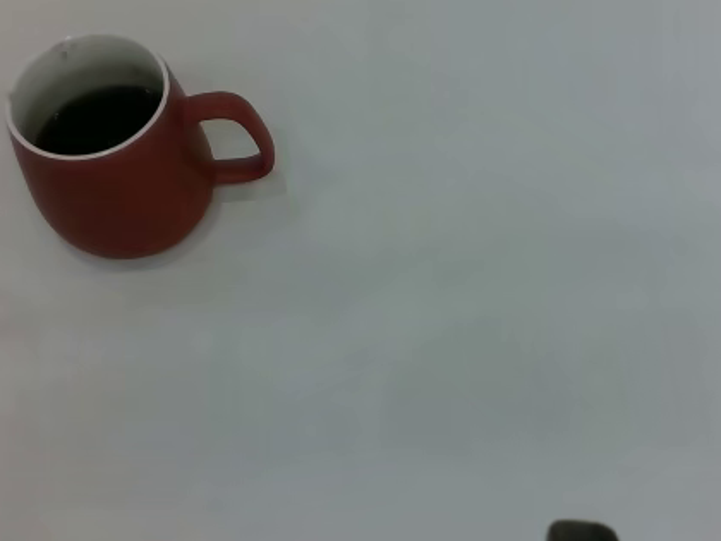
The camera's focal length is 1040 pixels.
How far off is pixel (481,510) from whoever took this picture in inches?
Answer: Somewhere near 18.9 inches.
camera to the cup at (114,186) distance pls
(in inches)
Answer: About 20.0 inches.
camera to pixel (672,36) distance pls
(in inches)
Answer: 24.6 inches.
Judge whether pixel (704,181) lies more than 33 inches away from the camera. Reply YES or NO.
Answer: NO
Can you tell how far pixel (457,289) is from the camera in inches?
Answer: 21.3 inches from the camera.
